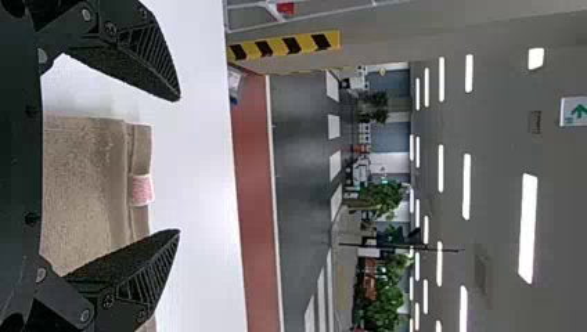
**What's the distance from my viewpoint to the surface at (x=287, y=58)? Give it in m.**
2.14

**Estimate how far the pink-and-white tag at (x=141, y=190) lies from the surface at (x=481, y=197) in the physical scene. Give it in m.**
5.75

